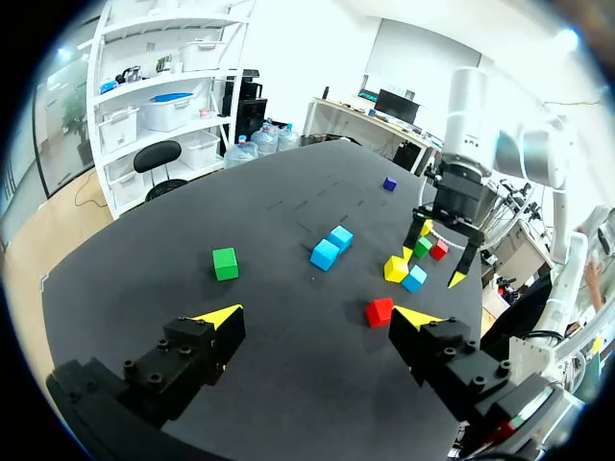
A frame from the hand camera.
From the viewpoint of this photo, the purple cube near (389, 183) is 561 millimetres away.
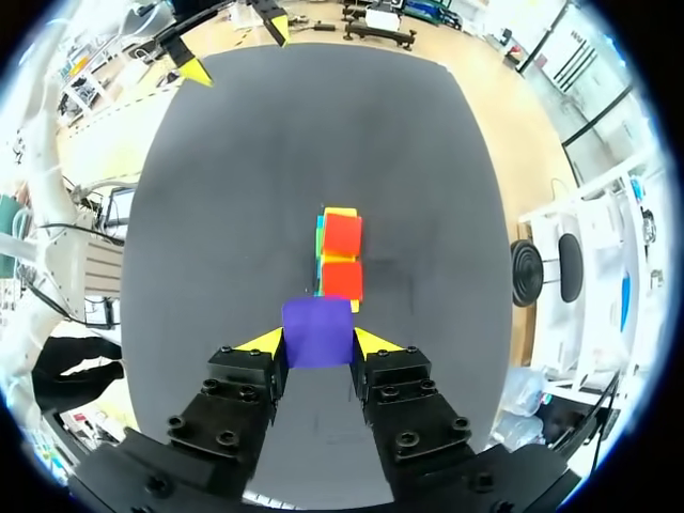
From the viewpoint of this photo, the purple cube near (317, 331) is 102 millimetres away.
